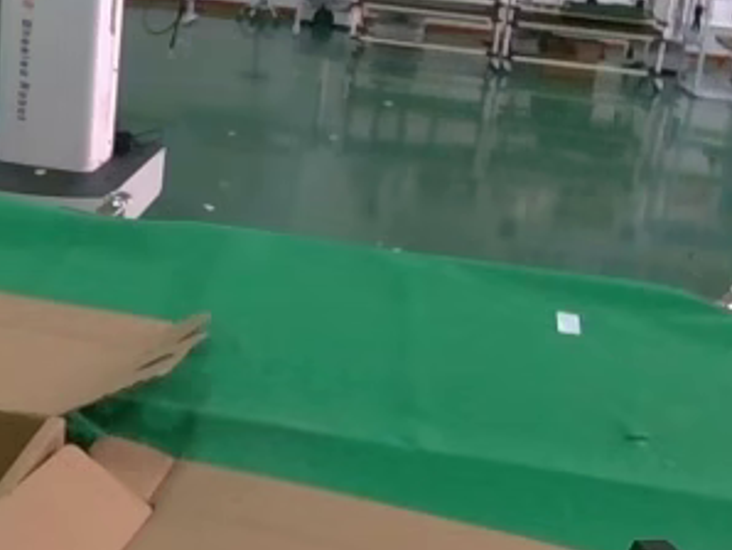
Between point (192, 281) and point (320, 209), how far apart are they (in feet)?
8.876

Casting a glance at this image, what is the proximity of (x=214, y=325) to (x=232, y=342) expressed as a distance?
0.088 feet

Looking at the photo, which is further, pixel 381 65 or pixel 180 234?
pixel 381 65

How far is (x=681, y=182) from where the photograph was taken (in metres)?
4.294

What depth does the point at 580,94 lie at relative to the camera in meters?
5.710

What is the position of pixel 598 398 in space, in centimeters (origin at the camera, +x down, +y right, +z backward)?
(7.6, 14.2, -64.5)

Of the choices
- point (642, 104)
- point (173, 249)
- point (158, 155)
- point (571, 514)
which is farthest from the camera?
point (642, 104)

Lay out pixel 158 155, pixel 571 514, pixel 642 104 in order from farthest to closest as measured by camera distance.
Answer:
1. pixel 642 104
2. pixel 158 155
3. pixel 571 514

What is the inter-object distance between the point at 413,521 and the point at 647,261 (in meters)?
3.047

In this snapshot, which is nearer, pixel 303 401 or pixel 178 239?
pixel 303 401

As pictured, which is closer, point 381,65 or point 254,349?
point 254,349

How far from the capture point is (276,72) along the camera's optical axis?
5268mm

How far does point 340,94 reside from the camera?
16.347ft

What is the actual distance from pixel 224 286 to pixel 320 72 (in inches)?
189.73

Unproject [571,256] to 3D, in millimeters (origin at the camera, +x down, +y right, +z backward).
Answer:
(-70, 668, -3354)

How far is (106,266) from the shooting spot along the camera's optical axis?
0.735m

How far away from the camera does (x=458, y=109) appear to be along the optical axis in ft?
16.438

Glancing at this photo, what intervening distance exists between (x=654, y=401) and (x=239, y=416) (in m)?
0.269

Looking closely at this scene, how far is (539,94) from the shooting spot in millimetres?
5528

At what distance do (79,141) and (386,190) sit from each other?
1.443 meters

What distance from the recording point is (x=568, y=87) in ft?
19.070

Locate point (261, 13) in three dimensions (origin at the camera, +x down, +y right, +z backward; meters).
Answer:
(-1.817, -0.721, -6.536)

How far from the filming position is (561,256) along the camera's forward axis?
3.343 metres
